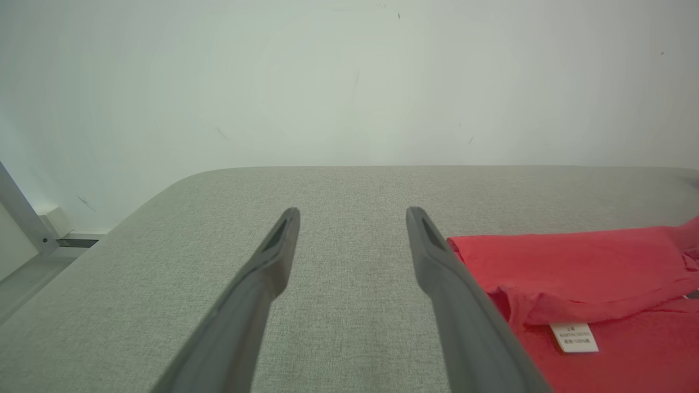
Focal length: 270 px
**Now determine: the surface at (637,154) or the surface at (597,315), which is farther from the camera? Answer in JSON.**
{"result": "surface at (637,154)"}

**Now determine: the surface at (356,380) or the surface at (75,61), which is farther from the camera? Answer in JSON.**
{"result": "surface at (75,61)"}

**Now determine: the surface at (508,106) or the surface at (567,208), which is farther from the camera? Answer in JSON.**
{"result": "surface at (508,106)"}

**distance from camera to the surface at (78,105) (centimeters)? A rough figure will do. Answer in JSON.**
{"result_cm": 61}

